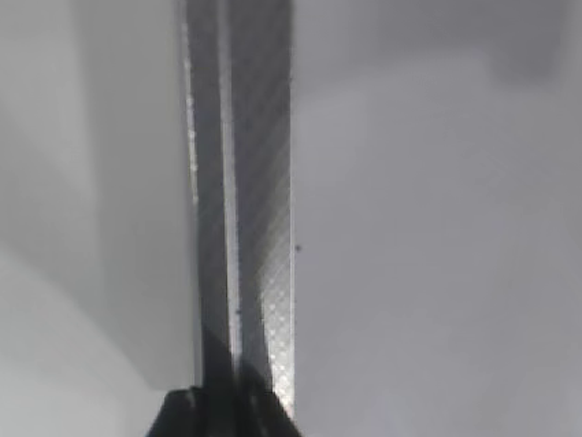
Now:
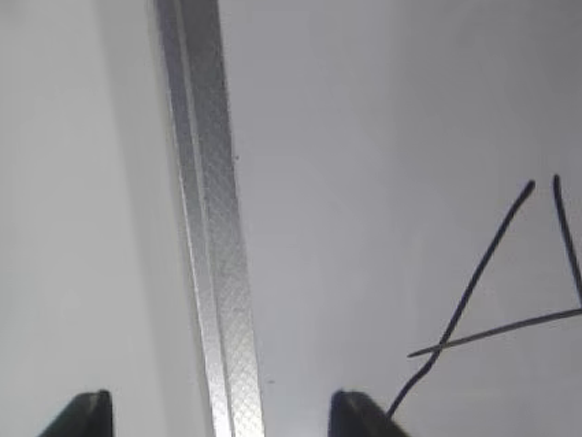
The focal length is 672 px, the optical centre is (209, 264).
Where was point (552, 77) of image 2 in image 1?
out of view
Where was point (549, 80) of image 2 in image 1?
out of view
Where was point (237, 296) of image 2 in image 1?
hidden
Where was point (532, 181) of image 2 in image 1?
out of view
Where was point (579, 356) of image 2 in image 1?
out of view
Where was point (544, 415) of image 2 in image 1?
out of view
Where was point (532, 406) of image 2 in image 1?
out of view
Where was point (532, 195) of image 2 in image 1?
out of view
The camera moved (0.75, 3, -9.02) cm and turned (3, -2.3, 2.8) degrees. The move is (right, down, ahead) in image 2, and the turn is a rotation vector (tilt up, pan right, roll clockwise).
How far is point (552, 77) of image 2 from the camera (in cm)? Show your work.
Match in image 1: out of view, so can't triangulate
Depth by eye ≈ 20.7 cm
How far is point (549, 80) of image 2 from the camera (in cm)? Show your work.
Match in image 1: out of view, so can't triangulate
Depth by eye ≈ 20.8 cm
